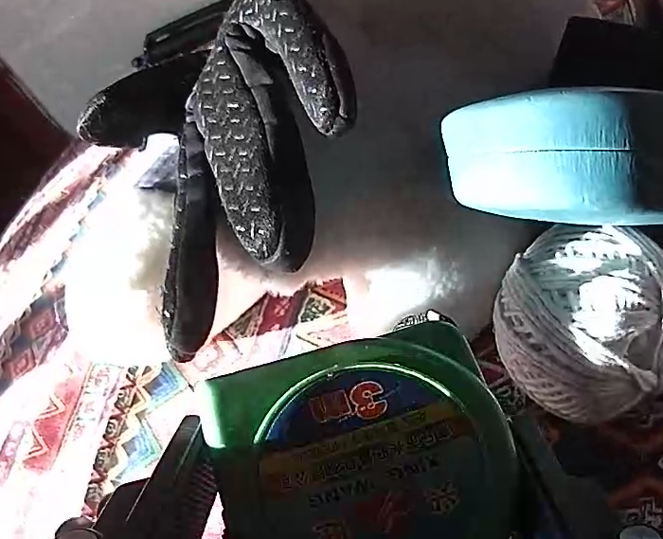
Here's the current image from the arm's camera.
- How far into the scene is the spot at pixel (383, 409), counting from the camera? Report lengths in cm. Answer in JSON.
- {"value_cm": 8.4}
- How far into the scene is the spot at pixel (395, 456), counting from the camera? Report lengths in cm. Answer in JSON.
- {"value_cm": 8.1}
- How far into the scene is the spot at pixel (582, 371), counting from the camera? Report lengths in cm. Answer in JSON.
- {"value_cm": 15.2}
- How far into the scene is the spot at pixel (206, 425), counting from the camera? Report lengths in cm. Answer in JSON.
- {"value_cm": 8.9}
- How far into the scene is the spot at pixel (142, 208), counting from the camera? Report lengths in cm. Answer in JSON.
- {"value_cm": 21.9}
